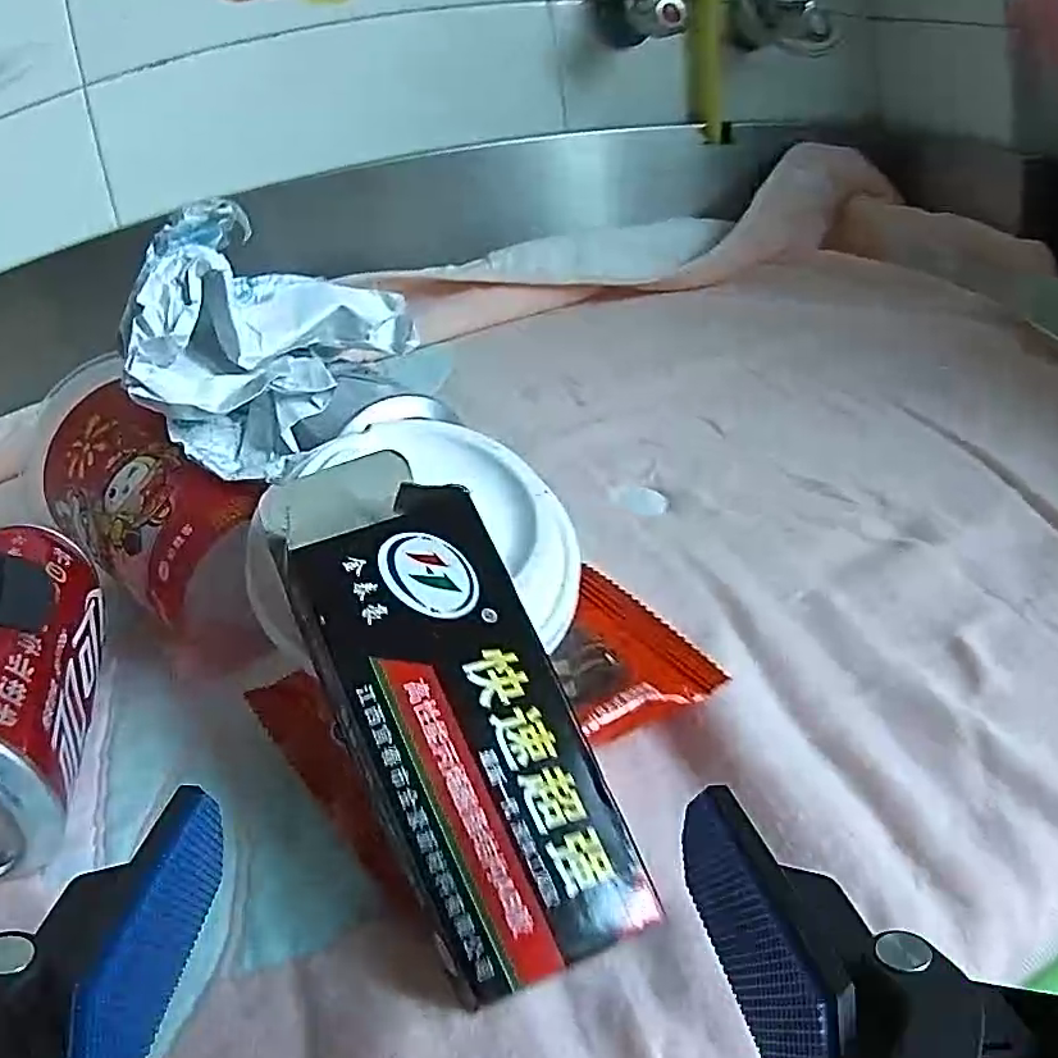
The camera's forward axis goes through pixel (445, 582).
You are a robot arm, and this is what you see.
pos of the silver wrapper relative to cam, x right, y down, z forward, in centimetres -6.6, -7.9, 24.4
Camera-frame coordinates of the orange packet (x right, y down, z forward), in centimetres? 5.0, 2.0, 19.7
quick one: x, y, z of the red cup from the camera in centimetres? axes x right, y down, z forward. -9.2, -3.2, 23.6
